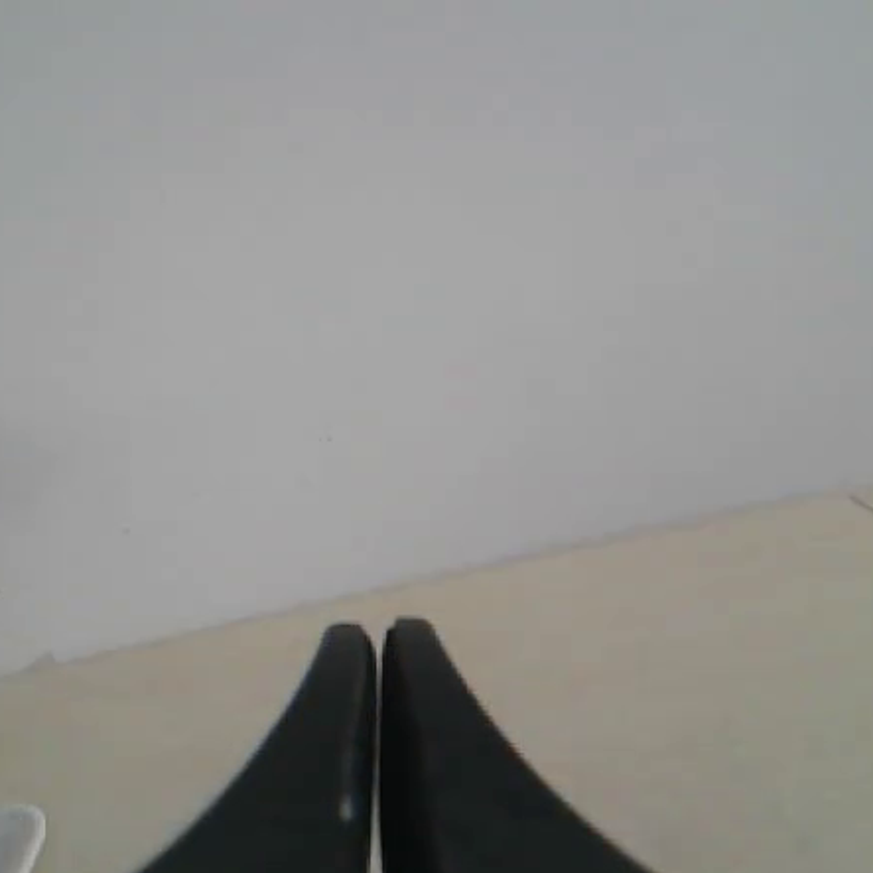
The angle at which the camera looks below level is 19°.
